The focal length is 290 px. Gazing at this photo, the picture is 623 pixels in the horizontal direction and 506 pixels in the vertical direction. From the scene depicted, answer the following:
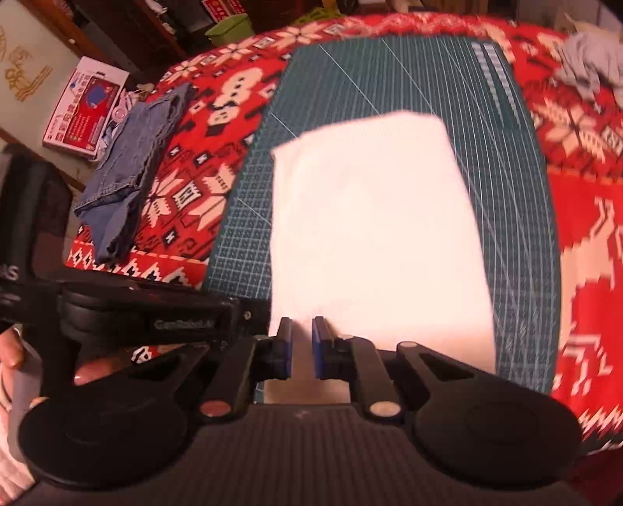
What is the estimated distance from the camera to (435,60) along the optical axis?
0.866 ft

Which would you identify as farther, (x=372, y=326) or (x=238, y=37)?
(x=238, y=37)

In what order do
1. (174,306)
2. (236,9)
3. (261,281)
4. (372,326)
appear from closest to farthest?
1. (174,306)
2. (372,326)
3. (261,281)
4. (236,9)

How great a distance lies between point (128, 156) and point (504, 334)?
495 millimetres

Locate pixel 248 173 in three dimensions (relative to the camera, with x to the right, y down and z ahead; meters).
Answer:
(-0.055, -0.084, 0.290)

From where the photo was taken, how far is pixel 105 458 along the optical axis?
0.107 feet

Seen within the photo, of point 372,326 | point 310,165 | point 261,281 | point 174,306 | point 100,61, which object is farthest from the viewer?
point 100,61

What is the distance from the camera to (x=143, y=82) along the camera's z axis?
190.5cm

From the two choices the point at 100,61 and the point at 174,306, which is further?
the point at 100,61

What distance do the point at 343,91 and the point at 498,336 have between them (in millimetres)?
287

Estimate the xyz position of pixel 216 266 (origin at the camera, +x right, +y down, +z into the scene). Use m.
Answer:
(-0.079, 0.011, 0.262)

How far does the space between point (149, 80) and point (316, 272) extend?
2.592 metres

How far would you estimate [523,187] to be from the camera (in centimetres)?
18.4

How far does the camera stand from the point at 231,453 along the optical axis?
1.67 inches

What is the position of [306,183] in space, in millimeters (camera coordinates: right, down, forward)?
(4, -48, 195)

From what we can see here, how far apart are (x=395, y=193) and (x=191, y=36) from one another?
7.803 ft

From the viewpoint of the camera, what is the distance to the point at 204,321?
13.1 cm

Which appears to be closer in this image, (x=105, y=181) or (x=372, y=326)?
(x=372, y=326)

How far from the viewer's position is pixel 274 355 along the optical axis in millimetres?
98

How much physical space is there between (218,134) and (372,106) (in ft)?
0.637

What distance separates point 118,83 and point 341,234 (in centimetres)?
172.8

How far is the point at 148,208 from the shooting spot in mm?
338

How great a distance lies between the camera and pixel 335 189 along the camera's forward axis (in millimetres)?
179
